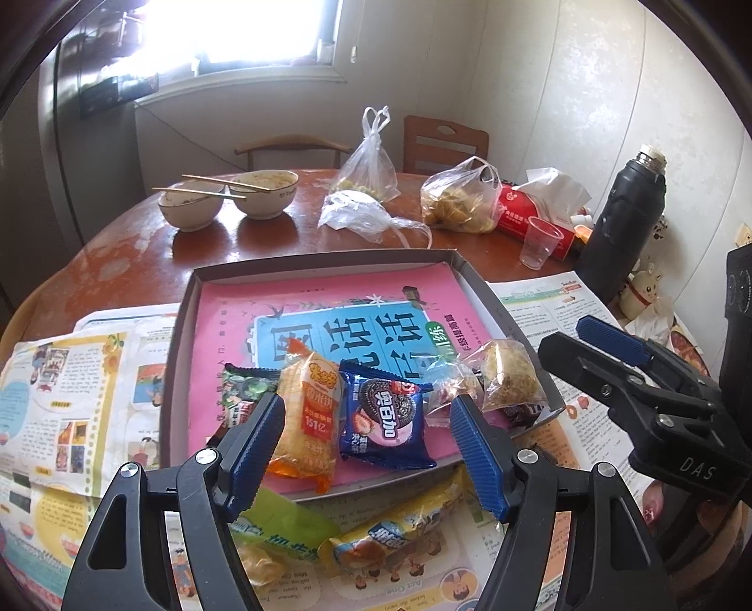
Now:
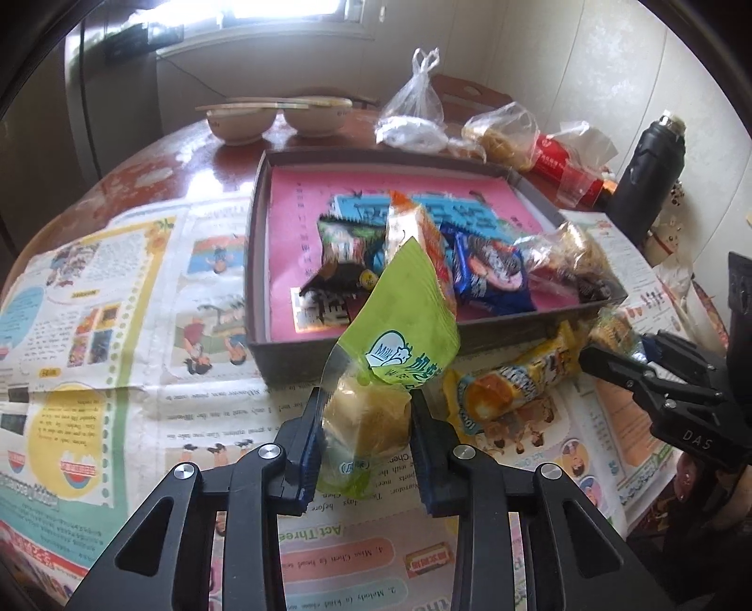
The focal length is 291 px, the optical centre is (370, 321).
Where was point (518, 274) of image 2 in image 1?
[409, 424]
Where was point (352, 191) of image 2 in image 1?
[274, 309]
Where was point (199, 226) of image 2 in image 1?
[142, 349]
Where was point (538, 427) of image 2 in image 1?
[420, 560]
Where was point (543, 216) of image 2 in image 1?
[484, 309]
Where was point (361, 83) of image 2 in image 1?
[333, 128]
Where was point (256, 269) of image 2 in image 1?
[174, 418]
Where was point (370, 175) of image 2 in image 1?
[296, 283]
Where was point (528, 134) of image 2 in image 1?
[490, 190]
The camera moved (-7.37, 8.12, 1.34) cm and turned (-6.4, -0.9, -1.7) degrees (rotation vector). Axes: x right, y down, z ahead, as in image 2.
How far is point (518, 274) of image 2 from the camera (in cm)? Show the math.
In image 1: (409, 424)
Lens distortion: too large to triangulate
Depth ≈ 18.0 cm
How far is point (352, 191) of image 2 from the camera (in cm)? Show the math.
In image 1: (274, 309)
Lens distortion: too large to triangulate
Depth ≈ 26.5 cm
